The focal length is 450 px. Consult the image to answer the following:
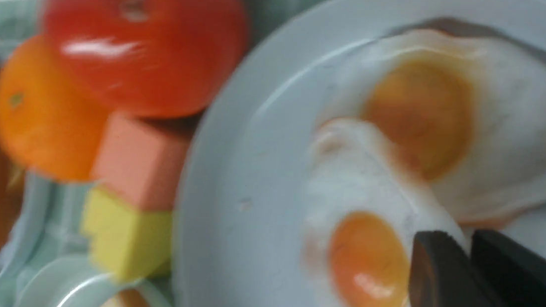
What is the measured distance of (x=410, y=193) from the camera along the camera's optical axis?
0.464 feet

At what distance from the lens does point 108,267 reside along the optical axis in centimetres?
21.3

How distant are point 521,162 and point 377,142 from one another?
44mm

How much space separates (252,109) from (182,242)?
0.225 feet

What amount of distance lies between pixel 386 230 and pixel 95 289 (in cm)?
19.0

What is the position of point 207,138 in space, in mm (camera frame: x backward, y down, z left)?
(-198, -7, 29)

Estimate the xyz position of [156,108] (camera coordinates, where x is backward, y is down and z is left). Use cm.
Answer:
(-18.1, -1.8, 4.6)

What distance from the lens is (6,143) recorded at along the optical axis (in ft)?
0.744

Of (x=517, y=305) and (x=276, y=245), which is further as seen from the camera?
(x=276, y=245)

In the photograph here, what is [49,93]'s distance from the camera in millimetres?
213

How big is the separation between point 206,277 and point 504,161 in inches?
5.24

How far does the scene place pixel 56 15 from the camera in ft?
0.555

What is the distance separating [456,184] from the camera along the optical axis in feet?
0.486

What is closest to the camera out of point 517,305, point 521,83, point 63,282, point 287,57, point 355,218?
point 517,305

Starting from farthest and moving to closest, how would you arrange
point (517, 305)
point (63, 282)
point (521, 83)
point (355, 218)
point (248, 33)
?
point (63, 282) → point (248, 33) → point (355, 218) → point (521, 83) → point (517, 305)

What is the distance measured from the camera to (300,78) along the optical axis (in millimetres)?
183

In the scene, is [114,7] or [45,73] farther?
[45,73]

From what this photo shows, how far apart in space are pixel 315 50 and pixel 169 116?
66 millimetres

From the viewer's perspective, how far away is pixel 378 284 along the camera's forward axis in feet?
0.493

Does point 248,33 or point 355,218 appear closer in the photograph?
point 355,218

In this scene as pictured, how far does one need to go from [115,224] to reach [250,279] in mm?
68

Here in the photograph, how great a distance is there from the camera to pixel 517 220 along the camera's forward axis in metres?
0.140

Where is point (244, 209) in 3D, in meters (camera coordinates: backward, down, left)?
(-0.202, 0.025, 0.013)
